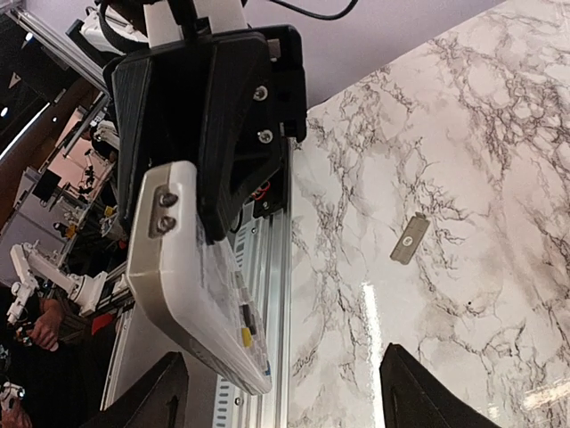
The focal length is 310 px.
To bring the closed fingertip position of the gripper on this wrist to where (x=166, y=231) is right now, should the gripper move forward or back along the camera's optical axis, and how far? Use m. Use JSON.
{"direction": "back", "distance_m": 0.030}

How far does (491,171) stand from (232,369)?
0.326 metres

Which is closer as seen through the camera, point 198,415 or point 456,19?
point 198,415

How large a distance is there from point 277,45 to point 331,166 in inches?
14.03

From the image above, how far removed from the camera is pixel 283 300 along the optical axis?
0.390 metres

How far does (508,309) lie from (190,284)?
0.878 feet

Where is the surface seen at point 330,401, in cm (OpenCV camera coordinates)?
(5.3, 19.2, 26.7)

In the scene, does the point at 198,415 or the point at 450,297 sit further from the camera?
the point at 198,415

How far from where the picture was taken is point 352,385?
0.264 meters

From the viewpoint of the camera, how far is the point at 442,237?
288 mm

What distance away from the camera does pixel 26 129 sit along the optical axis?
335.1 cm

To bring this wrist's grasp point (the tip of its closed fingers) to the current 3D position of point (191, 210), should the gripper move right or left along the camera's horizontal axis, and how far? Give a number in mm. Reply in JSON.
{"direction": "left", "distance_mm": 23}

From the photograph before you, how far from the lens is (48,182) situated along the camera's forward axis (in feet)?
9.004

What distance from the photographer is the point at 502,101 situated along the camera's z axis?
0.308 metres

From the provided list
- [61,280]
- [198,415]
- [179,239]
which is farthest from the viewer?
[61,280]

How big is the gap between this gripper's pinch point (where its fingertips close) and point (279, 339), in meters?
0.285

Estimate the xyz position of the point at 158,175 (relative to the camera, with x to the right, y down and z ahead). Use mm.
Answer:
(-31, -10, 76)

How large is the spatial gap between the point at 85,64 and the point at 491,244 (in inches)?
34.18

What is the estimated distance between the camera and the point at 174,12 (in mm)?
113

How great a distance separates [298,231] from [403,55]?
0.401 metres

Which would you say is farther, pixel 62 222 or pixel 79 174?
pixel 79 174

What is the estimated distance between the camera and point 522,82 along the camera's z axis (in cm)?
29.5

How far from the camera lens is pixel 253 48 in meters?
0.108

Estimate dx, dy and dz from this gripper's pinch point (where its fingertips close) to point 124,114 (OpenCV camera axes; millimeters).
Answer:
(-59, -87, 5)

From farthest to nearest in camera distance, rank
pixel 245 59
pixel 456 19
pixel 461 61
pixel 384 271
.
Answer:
pixel 456 19 > pixel 461 61 > pixel 384 271 > pixel 245 59

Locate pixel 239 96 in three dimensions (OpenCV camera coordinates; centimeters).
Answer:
(-1.3, -3.8, 9.8)

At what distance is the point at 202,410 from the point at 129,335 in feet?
1.199
